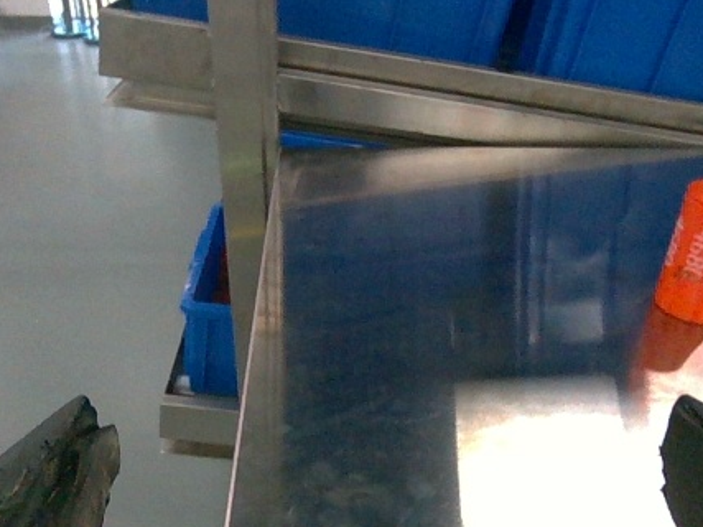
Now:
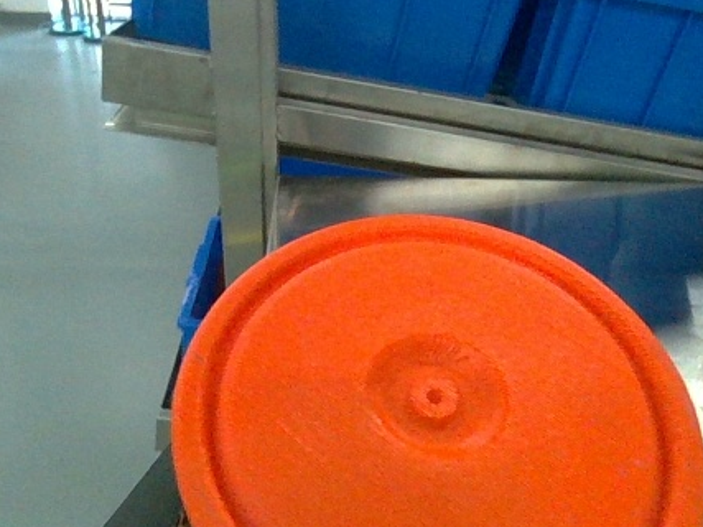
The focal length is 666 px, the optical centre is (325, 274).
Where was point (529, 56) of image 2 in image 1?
[533, 26]
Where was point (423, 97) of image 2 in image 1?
[426, 66]
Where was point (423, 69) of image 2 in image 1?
[426, 40]
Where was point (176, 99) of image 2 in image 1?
[174, 71]
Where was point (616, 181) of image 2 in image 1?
[625, 148]
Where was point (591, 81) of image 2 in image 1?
[598, 48]
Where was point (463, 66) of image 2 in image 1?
[466, 36]
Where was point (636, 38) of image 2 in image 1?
[643, 2]
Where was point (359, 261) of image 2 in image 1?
moved
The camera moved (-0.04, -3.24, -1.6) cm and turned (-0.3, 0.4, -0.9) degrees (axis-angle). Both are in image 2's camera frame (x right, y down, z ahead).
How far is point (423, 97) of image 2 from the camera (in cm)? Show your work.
Same point in image 1: (426, 66)
Lens distortion: small
Corrected for the turn = (426, 66) rotated by (0.3, -0.4, 0.9) degrees = (425, 64)
Shift in y = 64 - 97 = -33 px
Pixels from centre = 64 - 274 = -210 px
Depth = (focal length · move down - pixels from centre · move ahead) / shift = (666 · (-3.24) - (-210) · (-1.6)) / (-33) = (-2157.84 - 336) / (-33) = -2493.84 / (-33) = 75.6 cm
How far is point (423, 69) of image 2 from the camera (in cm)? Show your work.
Same point in image 1: (426, 40)
Lens distortion: small
Corrected for the turn = (426, 40) rotated by (0.3, -0.4, 0.9) degrees = (425, 38)
Shift in y = 38 - 69 = -31 px
Pixels from centre = 38 - 274 = -236 px
Depth = (focal length · move down - pixels from centre · move ahead) / shift = (666 · (-3.24) - (-236) · (-1.6)) / (-31) = (-2157.84 - 377.6) / (-31) = -2535.44 / (-31) = 81.8 cm
